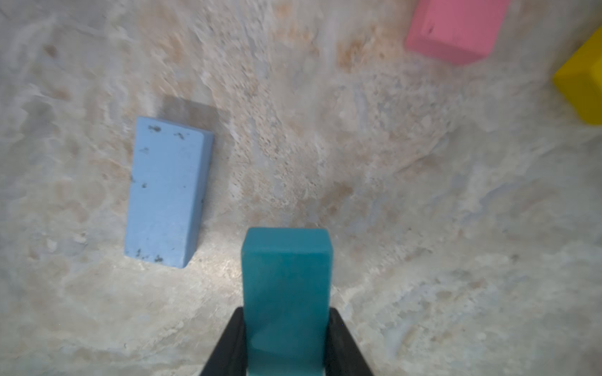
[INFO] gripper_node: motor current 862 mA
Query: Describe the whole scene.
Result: Several colored blocks are on a mottled grey and beige surface that looks like stone. A teal block is between dark gripper fingers at the bottom, and a light-blue block lies to the left. A pink block and a yellow one are partly in view toward the upper right.
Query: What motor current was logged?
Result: The logged motor current was 862 mA.
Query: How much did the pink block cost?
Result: The photo can't show what the pink block cost.
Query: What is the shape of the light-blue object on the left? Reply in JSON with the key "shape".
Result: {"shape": "rectangular block"}
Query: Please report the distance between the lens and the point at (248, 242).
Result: The depth is 7.6cm.
